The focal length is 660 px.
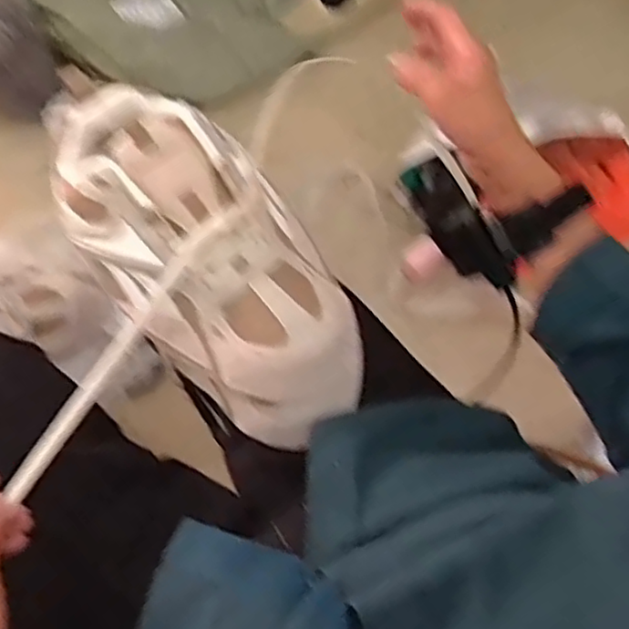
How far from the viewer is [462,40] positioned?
48.6 centimetres

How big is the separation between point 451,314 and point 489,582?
2.277 ft

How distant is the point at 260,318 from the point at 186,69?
2.554 feet

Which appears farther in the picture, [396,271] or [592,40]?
[592,40]

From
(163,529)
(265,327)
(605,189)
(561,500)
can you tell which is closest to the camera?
(561,500)

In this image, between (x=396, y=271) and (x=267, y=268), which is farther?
(x=396, y=271)

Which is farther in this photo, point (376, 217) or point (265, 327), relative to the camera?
point (376, 217)

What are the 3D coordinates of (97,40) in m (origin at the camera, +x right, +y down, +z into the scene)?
(-0.342, -0.431, 1.042)

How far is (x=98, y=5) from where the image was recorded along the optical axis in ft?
3.418

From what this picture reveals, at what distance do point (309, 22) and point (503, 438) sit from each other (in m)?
0.913

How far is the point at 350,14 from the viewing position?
3.704ft

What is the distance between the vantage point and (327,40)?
1.127m

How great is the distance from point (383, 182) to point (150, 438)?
0.518 metres

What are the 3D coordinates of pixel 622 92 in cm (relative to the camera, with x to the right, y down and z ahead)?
(53.2, -38.4, 114.4)

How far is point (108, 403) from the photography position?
0.905 metres

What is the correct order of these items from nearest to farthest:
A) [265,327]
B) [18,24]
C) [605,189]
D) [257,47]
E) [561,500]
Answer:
[561,500]
[265,327]
[605,189]
[18,24]
[257,47]

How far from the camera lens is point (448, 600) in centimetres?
28.0

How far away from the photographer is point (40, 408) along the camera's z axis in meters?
0.480

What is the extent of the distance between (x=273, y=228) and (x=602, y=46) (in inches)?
37.61

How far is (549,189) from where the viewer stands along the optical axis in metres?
0.462

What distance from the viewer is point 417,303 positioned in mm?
984

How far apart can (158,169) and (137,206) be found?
30 millimetres

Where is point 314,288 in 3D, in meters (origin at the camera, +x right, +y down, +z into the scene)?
(0.000, -0.018, 0.462)
